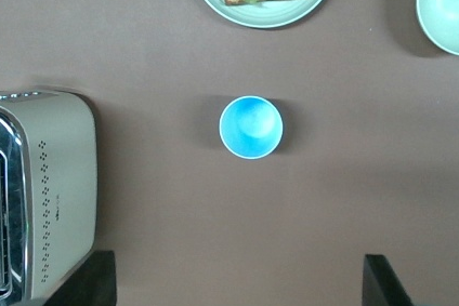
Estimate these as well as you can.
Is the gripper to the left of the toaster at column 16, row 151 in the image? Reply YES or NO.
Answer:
NO.
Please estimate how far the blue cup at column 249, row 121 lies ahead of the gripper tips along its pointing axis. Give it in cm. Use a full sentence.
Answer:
In the gripper's forward direction, the gap from the tips to the blue cup at column 249, row 121 measures 42.7 centimetres.
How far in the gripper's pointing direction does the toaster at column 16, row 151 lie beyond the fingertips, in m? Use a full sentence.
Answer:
The forward offset of the toaster at column 16, row 151 from the gripper's fingertips along the gripper's axis is 0.268 metres.
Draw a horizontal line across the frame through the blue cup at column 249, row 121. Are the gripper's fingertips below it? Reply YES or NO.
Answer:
YES.
